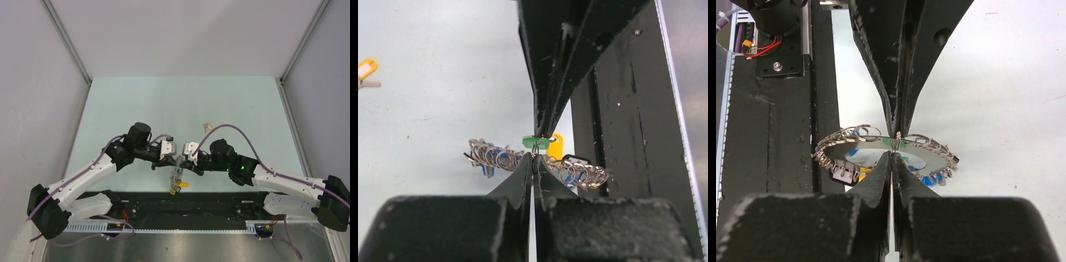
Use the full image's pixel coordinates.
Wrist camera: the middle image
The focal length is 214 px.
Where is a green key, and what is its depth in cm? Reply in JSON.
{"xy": [536, 142], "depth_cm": 15.3}
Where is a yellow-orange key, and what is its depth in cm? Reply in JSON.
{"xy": [365, 69], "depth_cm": 34.2}
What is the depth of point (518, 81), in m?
0.342
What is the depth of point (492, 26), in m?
0.362
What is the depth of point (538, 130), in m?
0.145
